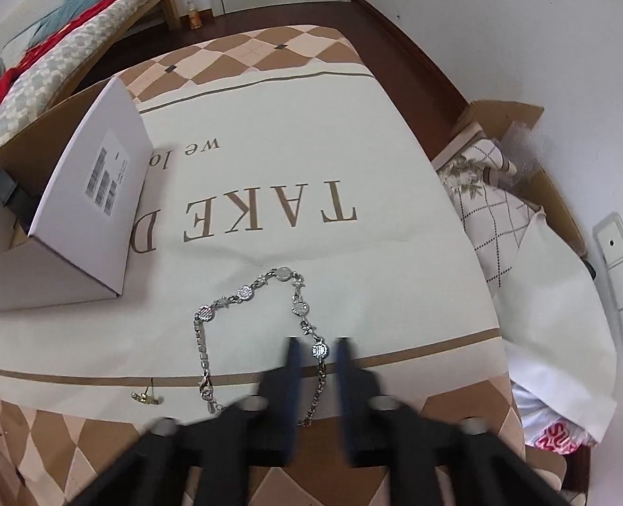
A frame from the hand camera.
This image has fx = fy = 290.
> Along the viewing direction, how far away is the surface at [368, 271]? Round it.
The surface at [368, 271] sits about 14 cm away.
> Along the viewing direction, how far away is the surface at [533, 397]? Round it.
The surface at [533, 397] sits about 35 cm away.
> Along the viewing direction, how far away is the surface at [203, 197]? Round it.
The surface at [203, 197] sits about 16 cm away.
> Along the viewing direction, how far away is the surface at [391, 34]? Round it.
The surface at [391, 34] sits about 114 cm away.
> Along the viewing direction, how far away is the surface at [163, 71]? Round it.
The surface at [163, 71] sits about 25 cm away.
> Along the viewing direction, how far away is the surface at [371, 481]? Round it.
The surface at [371, 481] sits about 10 cm away.
